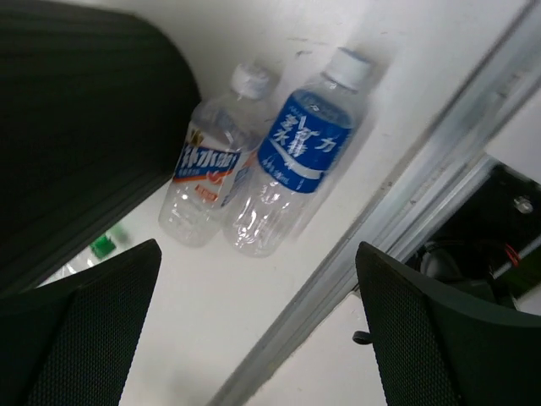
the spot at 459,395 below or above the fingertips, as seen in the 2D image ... below
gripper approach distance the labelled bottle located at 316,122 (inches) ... 5.1
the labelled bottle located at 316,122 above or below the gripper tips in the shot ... above
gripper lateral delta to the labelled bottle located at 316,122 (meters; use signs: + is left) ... -0.040
